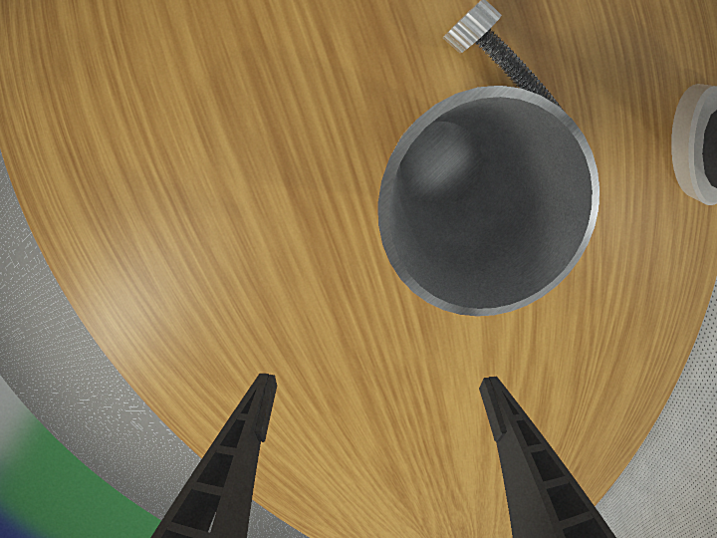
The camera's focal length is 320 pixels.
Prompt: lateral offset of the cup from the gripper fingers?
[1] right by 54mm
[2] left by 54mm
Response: 1

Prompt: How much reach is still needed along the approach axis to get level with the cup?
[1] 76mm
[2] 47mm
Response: 1

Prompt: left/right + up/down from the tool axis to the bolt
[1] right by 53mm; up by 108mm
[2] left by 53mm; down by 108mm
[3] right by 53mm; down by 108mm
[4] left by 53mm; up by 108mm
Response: 1

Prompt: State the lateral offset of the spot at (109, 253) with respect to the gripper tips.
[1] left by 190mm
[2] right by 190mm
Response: 1

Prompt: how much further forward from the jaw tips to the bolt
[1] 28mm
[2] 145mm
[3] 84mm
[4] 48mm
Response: 3

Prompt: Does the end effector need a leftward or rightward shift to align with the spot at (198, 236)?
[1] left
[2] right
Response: 1

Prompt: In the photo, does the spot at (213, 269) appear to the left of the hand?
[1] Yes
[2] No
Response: 1

